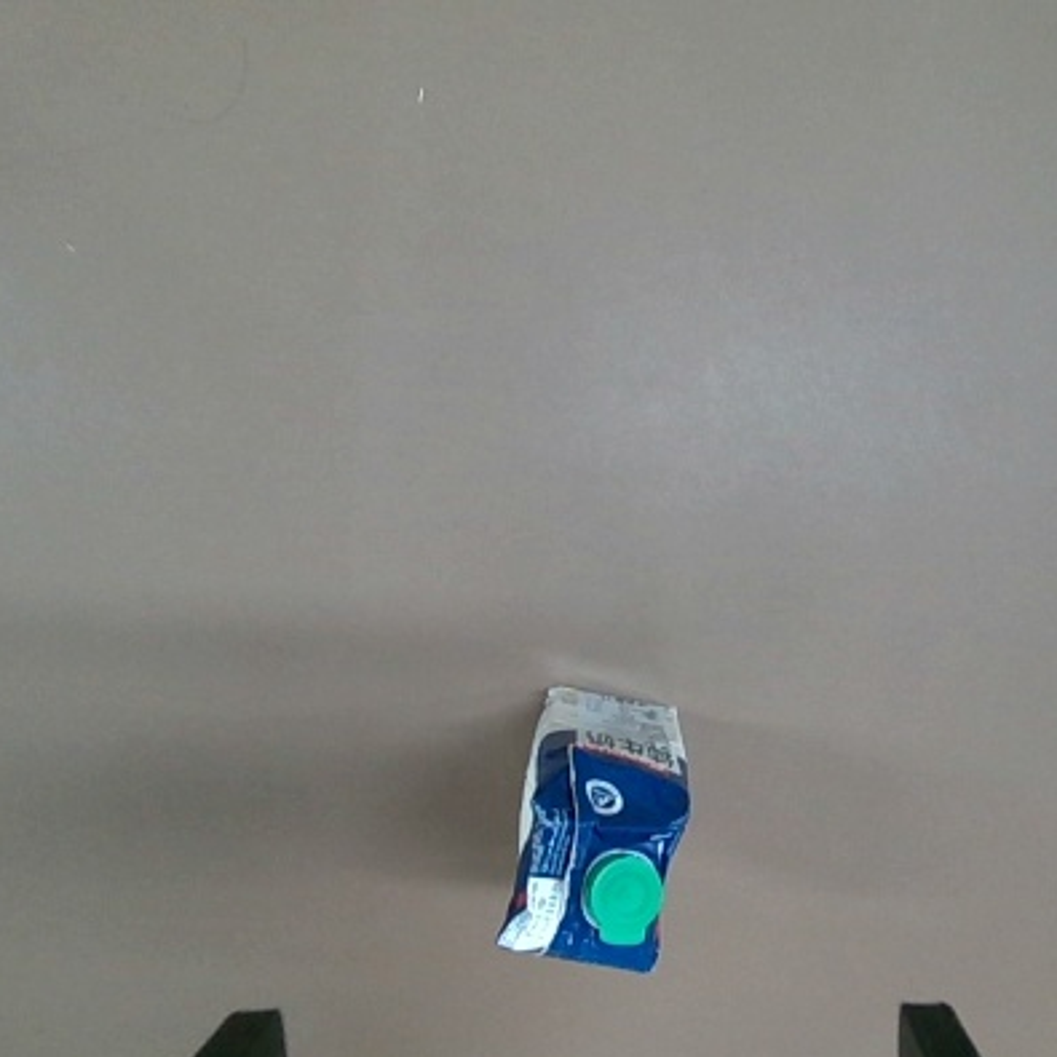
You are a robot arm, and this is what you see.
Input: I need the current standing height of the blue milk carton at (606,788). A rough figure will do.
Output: 0.20 metres.
